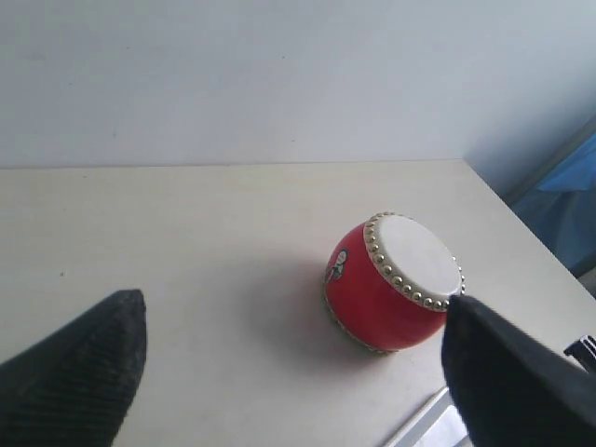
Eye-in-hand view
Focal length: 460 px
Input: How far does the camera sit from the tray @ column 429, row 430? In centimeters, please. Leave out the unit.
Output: 45.7
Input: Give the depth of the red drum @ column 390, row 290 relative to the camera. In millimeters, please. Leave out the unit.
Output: 434
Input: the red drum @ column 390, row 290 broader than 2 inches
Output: yep
